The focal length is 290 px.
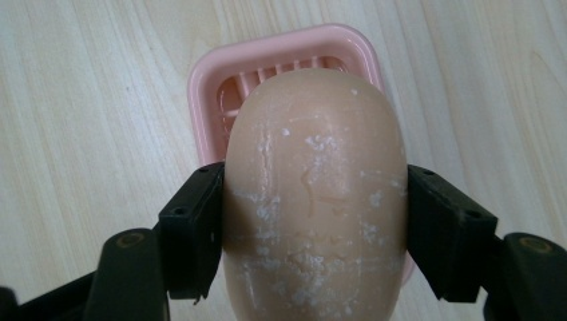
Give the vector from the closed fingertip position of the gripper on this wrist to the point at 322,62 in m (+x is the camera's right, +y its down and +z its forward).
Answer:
(0.009, -0.051, 0.020)

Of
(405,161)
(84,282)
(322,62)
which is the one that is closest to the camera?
(84,282)

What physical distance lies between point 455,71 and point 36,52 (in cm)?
23.1

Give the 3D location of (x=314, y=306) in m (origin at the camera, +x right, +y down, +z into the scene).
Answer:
(0.008, 0.036, 0.072)

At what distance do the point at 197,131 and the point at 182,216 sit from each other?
0.07m

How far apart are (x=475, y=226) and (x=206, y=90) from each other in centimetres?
11.0

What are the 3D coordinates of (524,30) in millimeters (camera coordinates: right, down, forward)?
(132, -71, 158)

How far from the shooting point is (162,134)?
0.16m

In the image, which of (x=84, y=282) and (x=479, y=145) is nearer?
(x=84, y=282)

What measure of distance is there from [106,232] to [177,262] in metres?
0.12

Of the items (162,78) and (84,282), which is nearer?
(84,282)

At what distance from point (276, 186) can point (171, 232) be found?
2.7cm

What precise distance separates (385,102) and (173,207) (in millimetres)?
65

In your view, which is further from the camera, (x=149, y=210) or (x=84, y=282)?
(x=149, y=210)

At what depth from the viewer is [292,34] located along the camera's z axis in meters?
0.13

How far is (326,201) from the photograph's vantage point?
0.240ft

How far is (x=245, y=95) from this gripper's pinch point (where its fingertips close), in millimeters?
50

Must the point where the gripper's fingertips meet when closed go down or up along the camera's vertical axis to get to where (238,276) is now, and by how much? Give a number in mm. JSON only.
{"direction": "down", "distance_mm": 25}

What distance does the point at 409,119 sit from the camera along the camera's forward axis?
160 mm

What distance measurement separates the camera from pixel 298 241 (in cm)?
7.3

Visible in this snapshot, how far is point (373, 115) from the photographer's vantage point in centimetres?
7.9

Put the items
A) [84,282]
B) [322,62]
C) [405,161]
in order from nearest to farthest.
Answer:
[84,282] < [405,161] < [322,62]

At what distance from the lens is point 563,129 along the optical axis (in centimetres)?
15.8

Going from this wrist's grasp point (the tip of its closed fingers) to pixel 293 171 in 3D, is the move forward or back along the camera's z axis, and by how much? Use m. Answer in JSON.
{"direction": "back", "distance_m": 0.038}

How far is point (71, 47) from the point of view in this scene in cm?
16.0

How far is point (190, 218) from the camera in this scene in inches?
2.56

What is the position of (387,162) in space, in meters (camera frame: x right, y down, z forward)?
(0.028, 0.001, 0.079)
